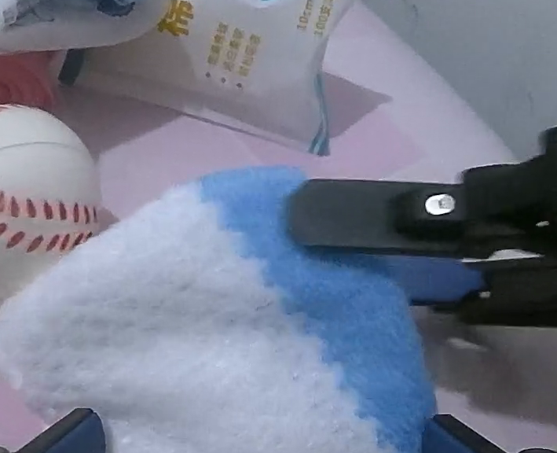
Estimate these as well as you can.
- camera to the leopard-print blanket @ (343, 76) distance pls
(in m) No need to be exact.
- can't see any leopard-print blanket
- At which pixel can you see the soft baseball, and how far away, in m?
- (2, 204), 0.13 m
